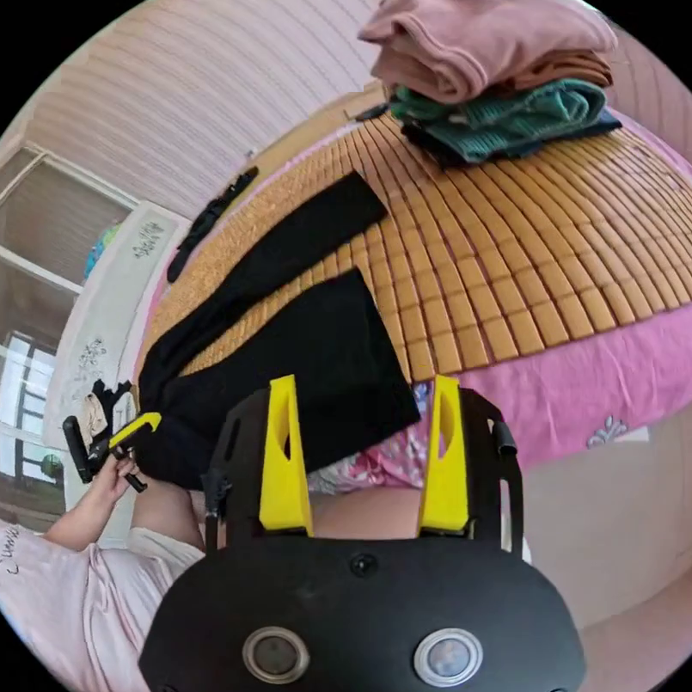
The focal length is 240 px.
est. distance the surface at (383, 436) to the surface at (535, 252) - 22.7cm
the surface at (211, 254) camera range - 78.5cm
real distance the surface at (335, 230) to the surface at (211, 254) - 65.6cm
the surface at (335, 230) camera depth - 35.5cm
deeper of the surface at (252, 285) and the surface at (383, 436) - the surface at (252, 285)
